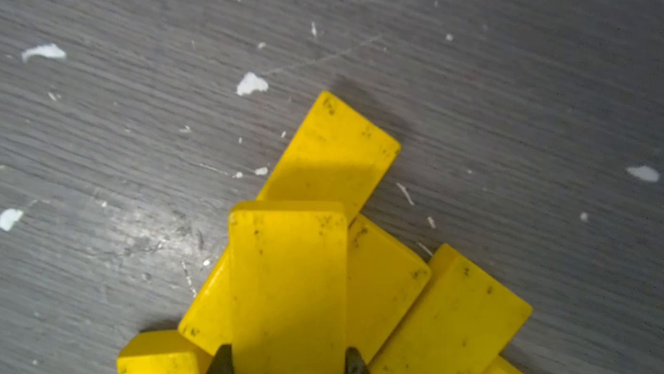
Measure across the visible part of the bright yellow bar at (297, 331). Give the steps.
True span ≈ 2.6 cm
Endpoints: (233, 331), (344, 332)
Span in the image = √((344 - 233)² + (332 - 331)²) = 111 px
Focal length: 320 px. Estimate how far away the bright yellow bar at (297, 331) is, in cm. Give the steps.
Depth = focal length × true span / span in the image = 320 × 2.6 / 111 = 7.5 cm
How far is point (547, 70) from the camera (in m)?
0.101
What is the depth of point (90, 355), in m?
0.123
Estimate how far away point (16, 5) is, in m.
0.108
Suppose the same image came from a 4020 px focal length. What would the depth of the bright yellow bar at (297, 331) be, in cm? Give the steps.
Depth = focal length × true span / span in the image = 4020 × 2.6 / 111 = 94.2 cm
